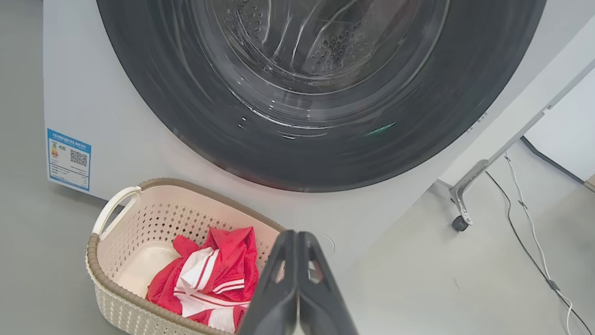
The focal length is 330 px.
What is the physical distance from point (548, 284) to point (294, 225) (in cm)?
115.9

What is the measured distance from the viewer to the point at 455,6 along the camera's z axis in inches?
13.80

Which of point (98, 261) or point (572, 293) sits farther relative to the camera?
point (572, 293)

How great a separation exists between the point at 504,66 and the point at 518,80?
2.88 inches

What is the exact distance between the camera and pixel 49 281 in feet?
1.410

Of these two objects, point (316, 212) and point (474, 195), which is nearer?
point (316, 212)

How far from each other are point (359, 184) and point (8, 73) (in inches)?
30.95

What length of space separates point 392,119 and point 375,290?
45.6 cm

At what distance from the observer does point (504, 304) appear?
93.7 centimetres

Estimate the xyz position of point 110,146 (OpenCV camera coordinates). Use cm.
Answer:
(-27.1, -3.0, 47.0)

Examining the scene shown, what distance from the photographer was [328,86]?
444 millimetres

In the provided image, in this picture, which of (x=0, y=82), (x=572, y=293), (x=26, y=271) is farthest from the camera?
(x=572, y=293)

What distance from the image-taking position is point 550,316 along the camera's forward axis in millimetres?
1017

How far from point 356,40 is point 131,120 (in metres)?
0.313

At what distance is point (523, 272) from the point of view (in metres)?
1.149

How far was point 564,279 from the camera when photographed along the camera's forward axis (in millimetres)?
1272

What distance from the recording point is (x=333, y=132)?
17.04 inches

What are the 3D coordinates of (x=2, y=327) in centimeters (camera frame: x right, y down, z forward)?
(-35.5, 19.2, 36.6)

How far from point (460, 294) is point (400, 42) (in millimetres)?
747

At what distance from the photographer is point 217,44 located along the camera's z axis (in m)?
0.411

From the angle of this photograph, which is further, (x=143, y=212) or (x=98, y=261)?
(x=143, y=212)

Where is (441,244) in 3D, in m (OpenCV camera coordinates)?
(0.449, 0.242, 1.016)

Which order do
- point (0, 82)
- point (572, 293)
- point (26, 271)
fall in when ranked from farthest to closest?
1. point (572, 293)
2. point (0, 82)
3. point (26, 271)
